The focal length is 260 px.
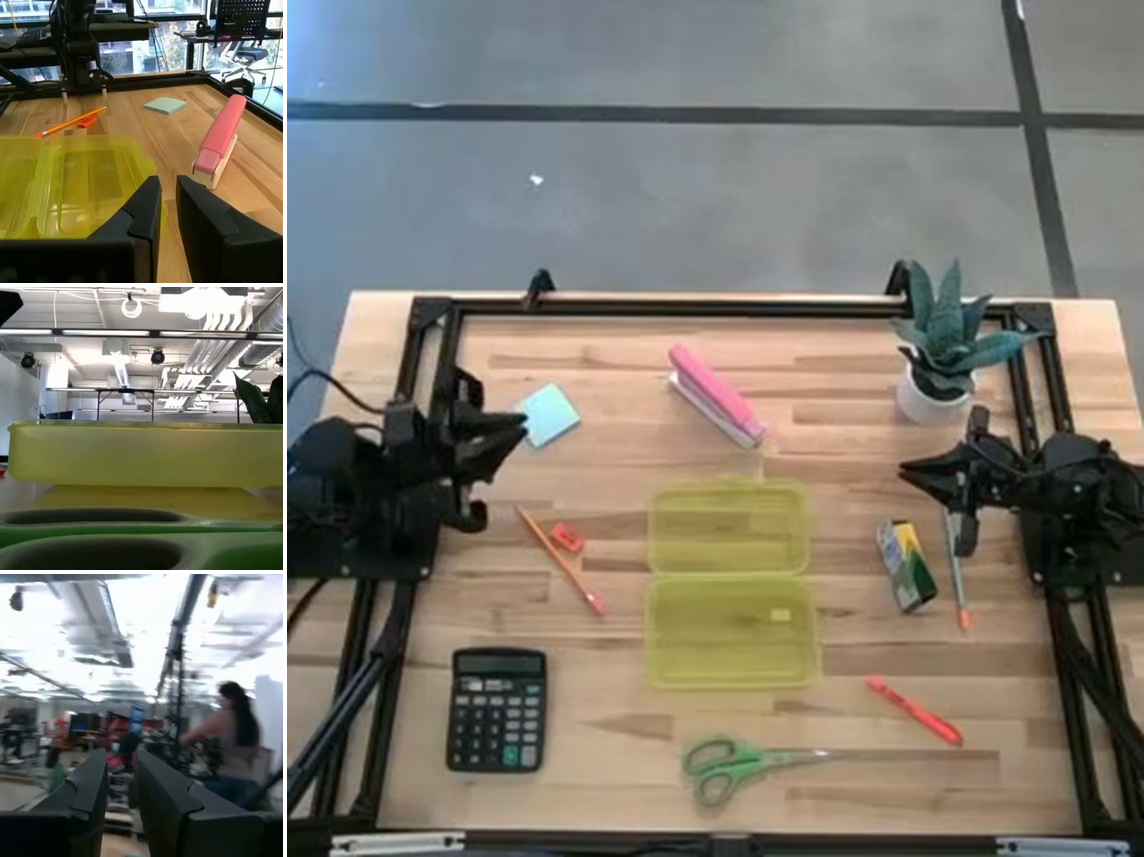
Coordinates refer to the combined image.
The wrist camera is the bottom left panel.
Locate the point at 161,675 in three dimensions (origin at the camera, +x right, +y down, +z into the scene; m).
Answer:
(0.346, -0.724, 4.778)

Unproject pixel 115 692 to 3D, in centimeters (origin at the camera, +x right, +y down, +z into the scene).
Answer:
(-54.5, -46.5, 529.8)

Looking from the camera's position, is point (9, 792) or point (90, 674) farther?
point (90, 674)

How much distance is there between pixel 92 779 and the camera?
0.07 m

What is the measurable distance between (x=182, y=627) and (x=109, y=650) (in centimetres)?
135.8

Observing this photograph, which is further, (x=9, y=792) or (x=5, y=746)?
(x=5, y=746)

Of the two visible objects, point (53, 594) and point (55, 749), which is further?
point (55, 749)

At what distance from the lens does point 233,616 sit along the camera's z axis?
12.356 ft

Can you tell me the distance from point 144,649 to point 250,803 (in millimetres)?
4083

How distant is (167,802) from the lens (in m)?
0.07

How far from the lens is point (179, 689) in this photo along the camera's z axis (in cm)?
218.5

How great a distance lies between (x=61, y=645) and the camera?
4437mm

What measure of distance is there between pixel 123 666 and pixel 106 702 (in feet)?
2.69

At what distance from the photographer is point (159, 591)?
11.037ft

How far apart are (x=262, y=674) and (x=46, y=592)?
3.46 metres

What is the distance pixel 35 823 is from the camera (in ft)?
0.11

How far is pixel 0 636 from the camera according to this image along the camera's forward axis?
4.12 meters

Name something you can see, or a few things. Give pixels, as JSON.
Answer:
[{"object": "person", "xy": [233, 744]}]
